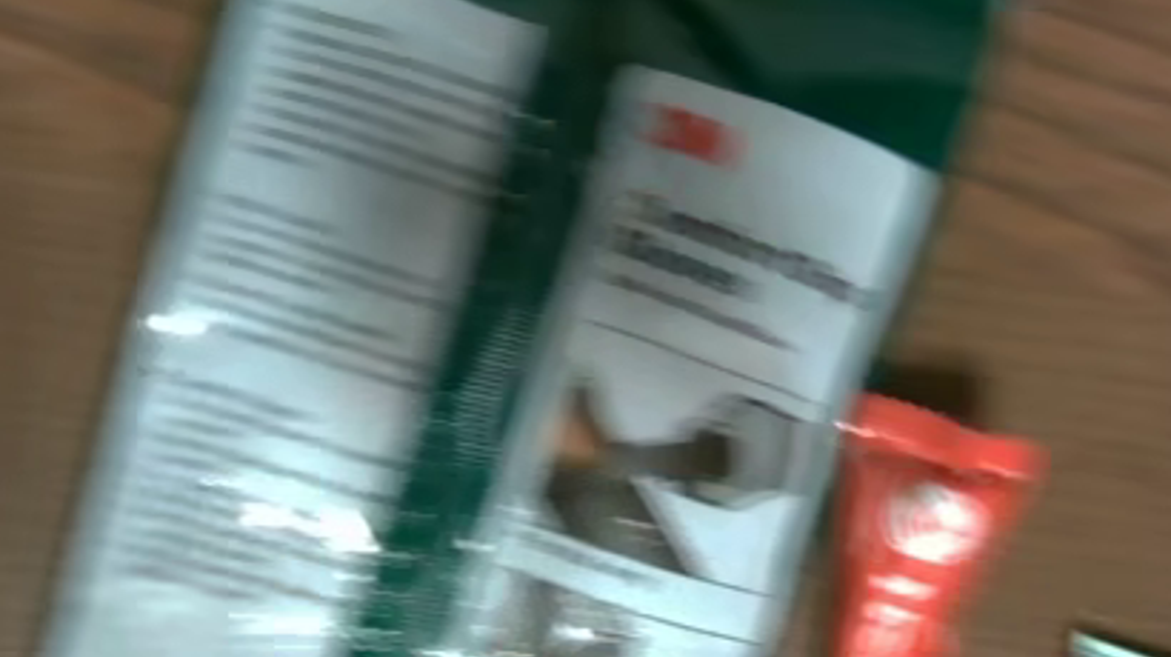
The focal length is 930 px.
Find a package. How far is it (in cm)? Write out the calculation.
Location: (555, 192)
Edges: (136, 331), (810, 520)
Size in pixels = √((810 − 136)² + (520 − 331)²) = 700 px
Real size ≈ 13.7 cm
Distance = focal length × real size / size in pixels = 930 × 13.7 / 700 = 18.2 cm
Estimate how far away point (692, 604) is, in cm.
18.7
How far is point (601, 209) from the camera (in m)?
0.179
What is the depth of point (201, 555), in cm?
17.8
